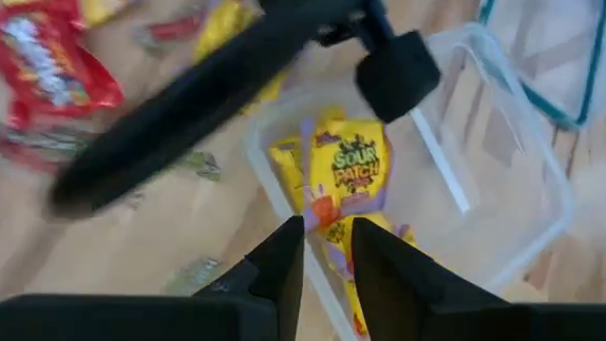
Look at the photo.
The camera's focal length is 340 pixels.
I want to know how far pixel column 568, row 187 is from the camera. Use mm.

382mm.

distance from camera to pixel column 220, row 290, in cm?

I'd estimate 6.2cm.

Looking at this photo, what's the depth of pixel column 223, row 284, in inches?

Depth: 2.5in.

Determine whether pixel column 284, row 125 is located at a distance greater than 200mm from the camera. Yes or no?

yes

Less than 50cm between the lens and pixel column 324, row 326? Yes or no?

yes

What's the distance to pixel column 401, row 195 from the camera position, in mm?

Around 305mm.

